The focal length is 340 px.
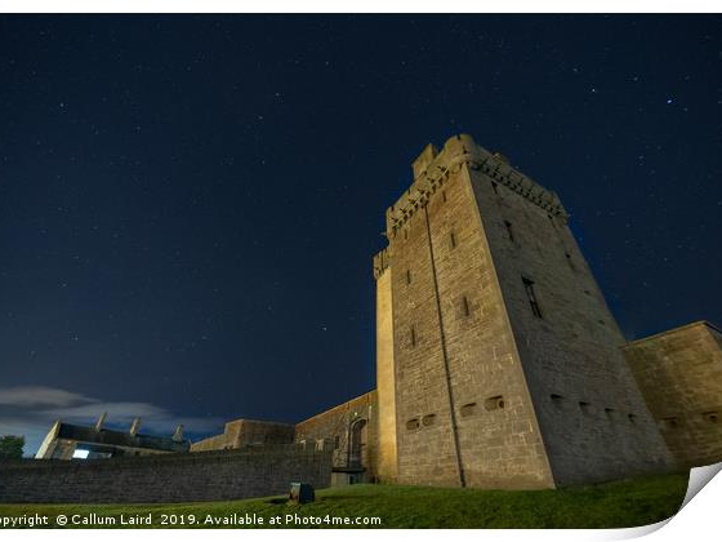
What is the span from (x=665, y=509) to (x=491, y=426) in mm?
4234

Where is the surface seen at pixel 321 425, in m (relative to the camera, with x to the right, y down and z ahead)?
(-2.96, 11.77, 26.35)

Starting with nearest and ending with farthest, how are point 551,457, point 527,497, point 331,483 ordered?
point 527,497, point 551,457, point 331,483

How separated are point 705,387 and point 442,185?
449 inches

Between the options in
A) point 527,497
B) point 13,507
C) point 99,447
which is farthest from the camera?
point 99,447

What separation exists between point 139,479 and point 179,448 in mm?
32153

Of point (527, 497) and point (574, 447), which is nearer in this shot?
point (527, 497)

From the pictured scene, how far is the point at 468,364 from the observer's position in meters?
10.7

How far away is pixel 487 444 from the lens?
30.0 feet

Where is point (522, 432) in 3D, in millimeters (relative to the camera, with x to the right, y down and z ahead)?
(3960, 3947, 8348)

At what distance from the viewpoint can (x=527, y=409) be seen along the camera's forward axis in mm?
8448

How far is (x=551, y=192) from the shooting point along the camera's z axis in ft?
57.1

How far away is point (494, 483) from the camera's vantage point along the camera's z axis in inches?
340

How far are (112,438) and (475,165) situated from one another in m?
43.3

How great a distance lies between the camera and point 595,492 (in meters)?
6.62

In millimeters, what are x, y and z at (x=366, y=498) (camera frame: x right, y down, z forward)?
(148, 5303, 8022)

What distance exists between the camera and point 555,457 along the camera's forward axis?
310 inches

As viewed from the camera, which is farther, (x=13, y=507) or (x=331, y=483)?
(x=331, y=483)

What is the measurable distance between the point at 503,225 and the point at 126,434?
43.7m

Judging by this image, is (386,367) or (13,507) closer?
(13,507)

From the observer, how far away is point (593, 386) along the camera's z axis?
10541mm

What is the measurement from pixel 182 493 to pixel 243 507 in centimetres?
891

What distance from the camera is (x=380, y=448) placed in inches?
594
